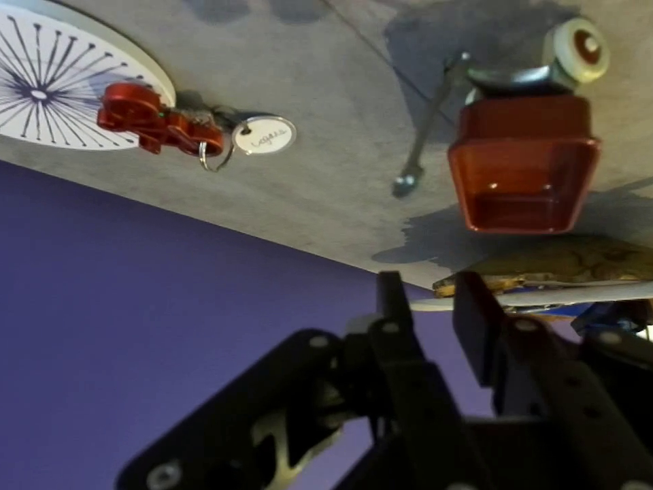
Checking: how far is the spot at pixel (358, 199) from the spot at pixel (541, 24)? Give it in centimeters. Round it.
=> about 19 centimeters
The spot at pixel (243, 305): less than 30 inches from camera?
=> yes
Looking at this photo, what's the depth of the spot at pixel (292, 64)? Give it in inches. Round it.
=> about 8 inches
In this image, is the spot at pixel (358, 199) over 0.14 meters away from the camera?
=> yes
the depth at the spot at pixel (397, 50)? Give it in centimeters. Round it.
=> about 18 centimeters
